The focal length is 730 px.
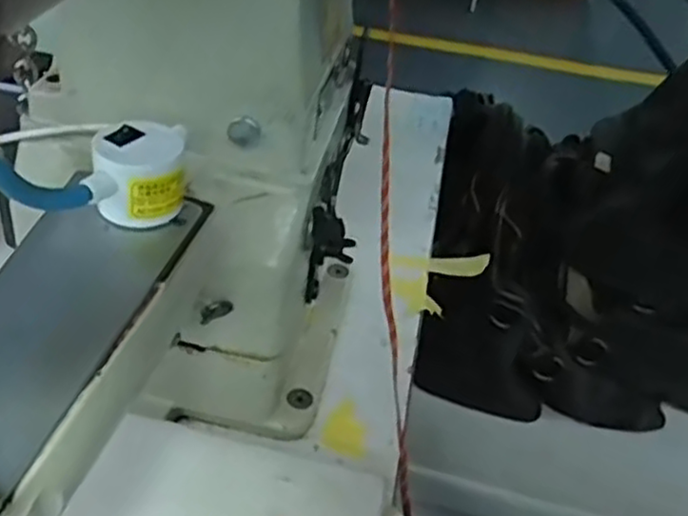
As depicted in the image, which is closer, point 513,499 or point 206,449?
point 206,449

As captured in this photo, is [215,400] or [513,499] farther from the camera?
[513,499]

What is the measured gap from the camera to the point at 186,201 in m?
0.319

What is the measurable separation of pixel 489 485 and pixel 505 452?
43 mm

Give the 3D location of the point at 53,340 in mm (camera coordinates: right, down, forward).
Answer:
(-101, 29, 251)

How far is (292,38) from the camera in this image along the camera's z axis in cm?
29.8

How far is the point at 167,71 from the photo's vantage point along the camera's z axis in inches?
12.49

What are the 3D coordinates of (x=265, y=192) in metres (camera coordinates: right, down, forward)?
(-0.036, -0.030, 0.336)

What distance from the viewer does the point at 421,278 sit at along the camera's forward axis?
54.6cm

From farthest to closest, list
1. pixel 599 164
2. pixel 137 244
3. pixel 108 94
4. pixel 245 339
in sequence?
pixel 599 164 → pixel 245 339 → pixel 108 94 → pixel 137 244

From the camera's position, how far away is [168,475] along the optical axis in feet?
1.180

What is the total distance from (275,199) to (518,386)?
0.447 meters

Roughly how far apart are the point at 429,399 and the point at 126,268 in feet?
1.634

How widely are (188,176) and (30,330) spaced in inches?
4.17

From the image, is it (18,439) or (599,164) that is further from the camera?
(599,164)

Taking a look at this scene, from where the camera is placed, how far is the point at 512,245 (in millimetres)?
631

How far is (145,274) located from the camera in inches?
11.03

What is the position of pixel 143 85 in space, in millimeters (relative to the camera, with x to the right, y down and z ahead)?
(-90, -77, 322)

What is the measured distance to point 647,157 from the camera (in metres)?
0.690

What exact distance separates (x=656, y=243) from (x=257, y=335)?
0.398 m

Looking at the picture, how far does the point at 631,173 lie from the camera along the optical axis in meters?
0.687

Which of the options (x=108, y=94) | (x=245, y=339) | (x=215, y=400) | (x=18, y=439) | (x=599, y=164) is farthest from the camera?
(x=599, y=164)

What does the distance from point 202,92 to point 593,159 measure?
50.0 centimetres
